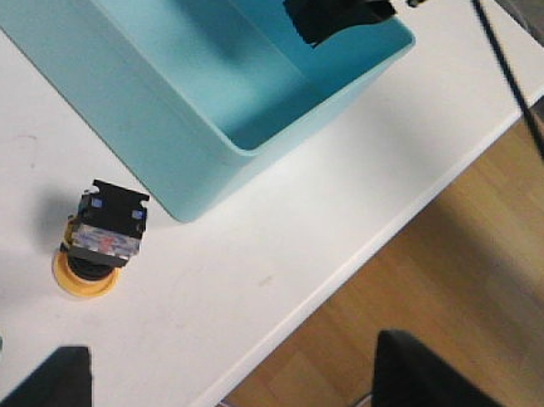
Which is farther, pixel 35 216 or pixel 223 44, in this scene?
pixel 223 44

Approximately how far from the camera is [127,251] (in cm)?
32.7

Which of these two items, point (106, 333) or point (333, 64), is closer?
point (106, 333)

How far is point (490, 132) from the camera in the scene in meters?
0.668

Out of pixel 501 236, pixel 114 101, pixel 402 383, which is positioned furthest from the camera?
pixel 501 236

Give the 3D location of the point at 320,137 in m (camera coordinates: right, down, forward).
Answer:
(0.043, -0.058, 0.539)

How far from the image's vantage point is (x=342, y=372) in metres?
1.316

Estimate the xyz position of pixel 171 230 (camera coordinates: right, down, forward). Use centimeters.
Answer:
(-6.9, 1.8, 42.0)

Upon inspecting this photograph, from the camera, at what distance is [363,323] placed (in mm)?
1402

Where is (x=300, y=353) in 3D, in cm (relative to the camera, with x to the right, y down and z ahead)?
(5.9, 31.1, 129.1)

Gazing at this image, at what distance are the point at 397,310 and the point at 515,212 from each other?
0.622 metres

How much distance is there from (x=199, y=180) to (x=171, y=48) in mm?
175

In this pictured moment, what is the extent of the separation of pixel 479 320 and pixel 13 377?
141.8 cm

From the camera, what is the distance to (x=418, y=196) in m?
0.561

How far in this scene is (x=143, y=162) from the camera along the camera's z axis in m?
0.411

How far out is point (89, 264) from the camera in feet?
1.145

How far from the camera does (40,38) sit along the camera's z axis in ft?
1.354

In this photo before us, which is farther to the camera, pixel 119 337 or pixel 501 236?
pixel 501 236

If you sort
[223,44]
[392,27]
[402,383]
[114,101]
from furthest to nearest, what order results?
[223,44] > [392,27] > [114,101] > [402,383]

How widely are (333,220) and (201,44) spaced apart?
189mm

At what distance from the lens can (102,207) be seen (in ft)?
1.037

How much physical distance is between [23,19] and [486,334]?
141.2cm

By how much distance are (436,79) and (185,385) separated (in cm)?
44.8
